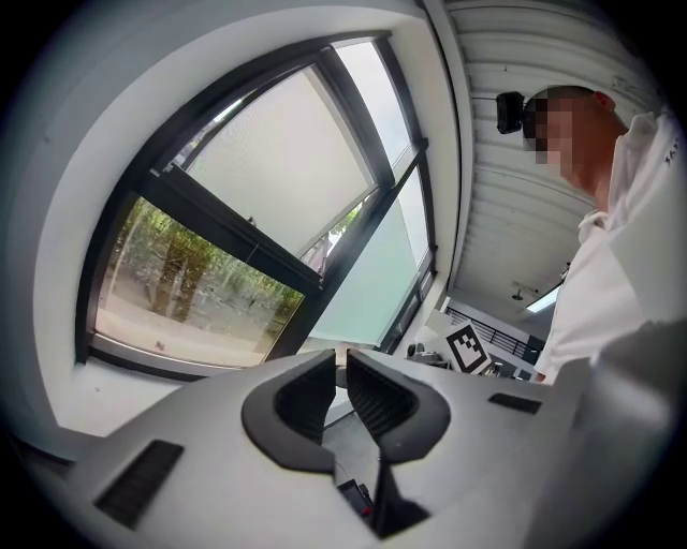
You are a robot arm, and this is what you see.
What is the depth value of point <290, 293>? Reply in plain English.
Depth: 36.3 inches.
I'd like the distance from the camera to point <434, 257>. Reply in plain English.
About 100.2 inches.
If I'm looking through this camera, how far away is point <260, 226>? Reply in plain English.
It's roughly 32.0 inches from the lens.
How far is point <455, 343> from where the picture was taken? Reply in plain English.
Roughly 6.2 inches.
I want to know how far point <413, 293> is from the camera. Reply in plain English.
I'd say 91.3 inches.
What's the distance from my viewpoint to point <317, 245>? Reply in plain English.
It's about 40.7 inches away.
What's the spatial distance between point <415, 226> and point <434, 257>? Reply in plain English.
My estimate is 41.3 inches.
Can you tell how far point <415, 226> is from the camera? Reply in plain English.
I'd say 71.5 inches.
